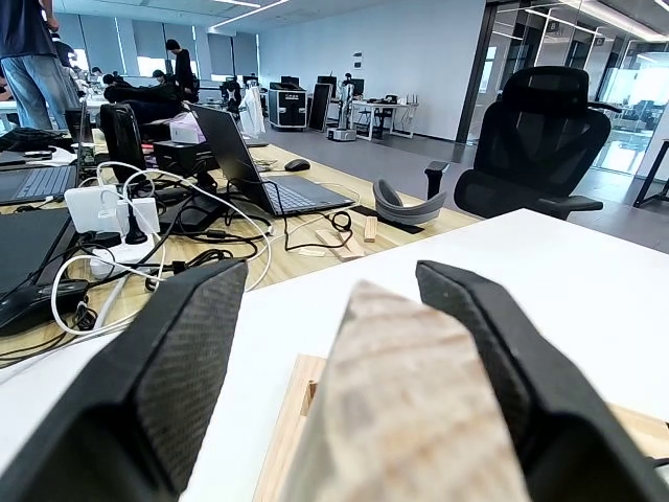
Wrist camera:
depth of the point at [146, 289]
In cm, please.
47.5 cm
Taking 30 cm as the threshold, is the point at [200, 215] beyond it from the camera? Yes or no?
yes
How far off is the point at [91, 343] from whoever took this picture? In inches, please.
14.7 in
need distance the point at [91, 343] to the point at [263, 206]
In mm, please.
470 mm
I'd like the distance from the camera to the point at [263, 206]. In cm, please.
76.8 cm
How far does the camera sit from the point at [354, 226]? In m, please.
0.737 m
